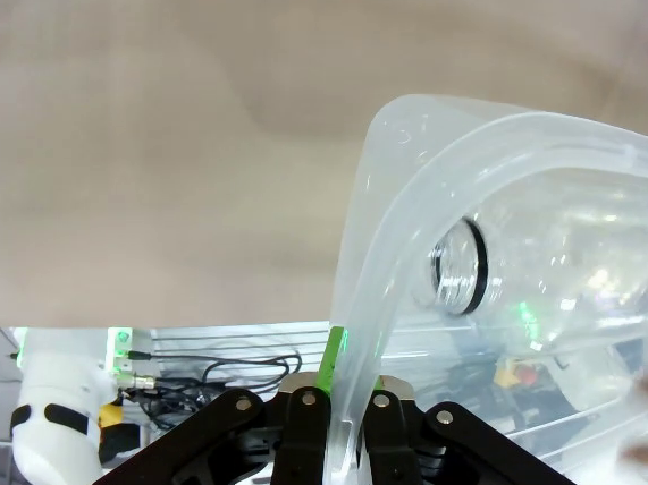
How far is the point at [45, 62] from where the picture was taken, in inches? Format: JSON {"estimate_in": 7.9}
The point at [99, 160] vs the point at [169, 354], which is nearer the lens? Format: JSON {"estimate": "point at [99, 160]"}
Find the depth of the point at [326, 70]. [inches] Format: JSON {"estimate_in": 9.9}
How far is the point at [277, 64] from where the picture was taken, in inches? Format: JSON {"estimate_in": 9.6}
